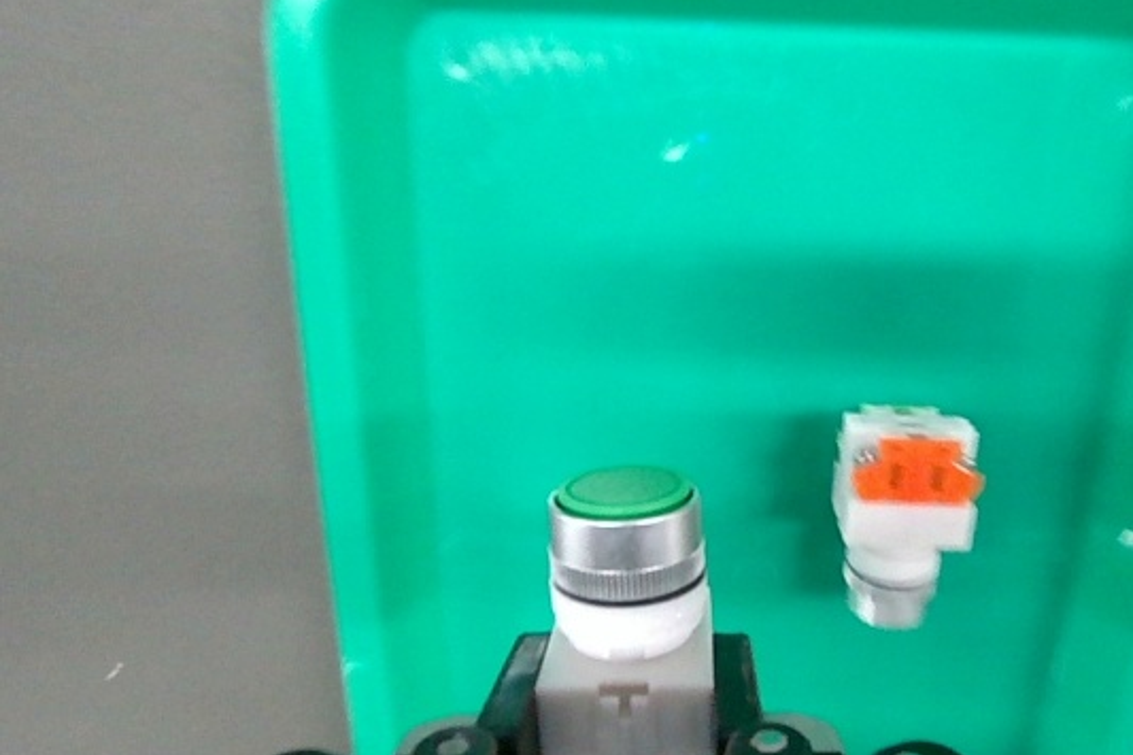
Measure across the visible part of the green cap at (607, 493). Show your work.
Physical size ≈ 2.5 cm
Edges: (557, 493), (691, 493)
Size in pixels = 691 - 557 = 134 px
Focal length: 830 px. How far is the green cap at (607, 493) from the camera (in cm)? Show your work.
Distance = focal length × physical size / size in pixels = 830 × 2.5 / 134 = 15.5 cm
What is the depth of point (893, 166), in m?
0.23
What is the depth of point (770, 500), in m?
0.27
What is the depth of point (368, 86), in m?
0.22
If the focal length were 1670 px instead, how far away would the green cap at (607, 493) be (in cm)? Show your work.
Distance = focal length × physical size / size in pixels = 1670 × 2.5 / 134 = 31.2 cm
